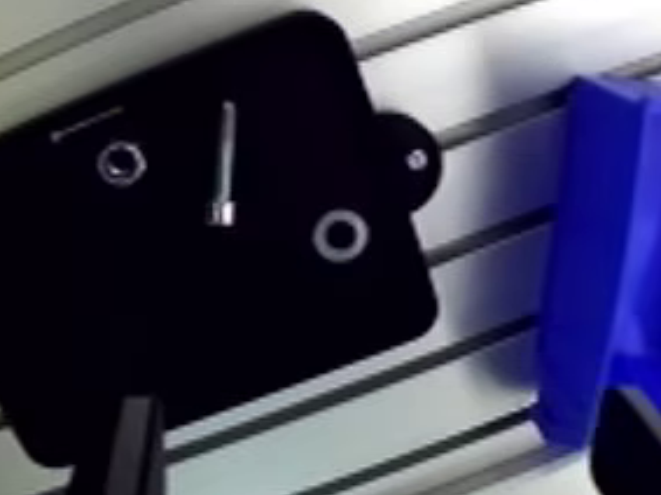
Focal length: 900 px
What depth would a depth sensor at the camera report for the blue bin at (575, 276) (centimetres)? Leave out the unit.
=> 38.1
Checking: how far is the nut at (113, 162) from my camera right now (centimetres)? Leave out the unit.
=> 35.6
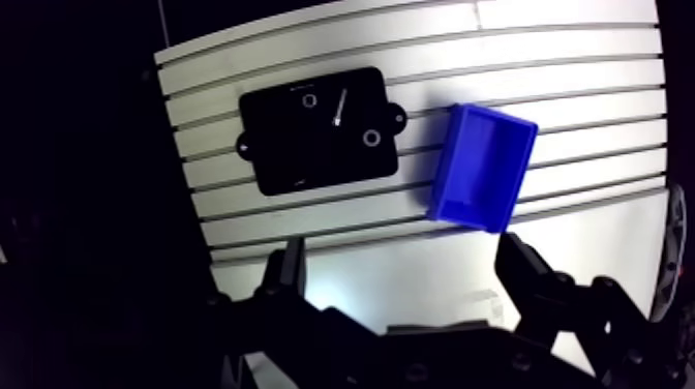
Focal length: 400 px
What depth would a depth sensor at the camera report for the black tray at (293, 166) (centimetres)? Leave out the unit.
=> 55.3
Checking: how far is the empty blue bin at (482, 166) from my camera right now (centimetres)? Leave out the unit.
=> 53.8
